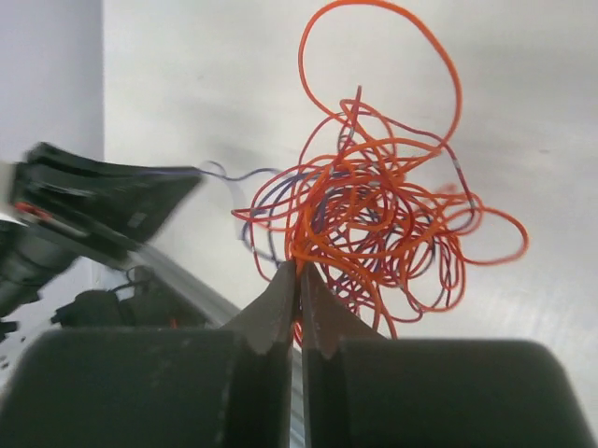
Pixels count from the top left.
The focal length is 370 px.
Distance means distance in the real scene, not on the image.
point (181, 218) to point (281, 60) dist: 273 mm
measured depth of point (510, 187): 258 mm
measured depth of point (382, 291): 334 mm
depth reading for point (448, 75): 278 mm
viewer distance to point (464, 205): 279 mm
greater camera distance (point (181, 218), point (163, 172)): Point (181, 218)
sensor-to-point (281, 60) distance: 374 mm
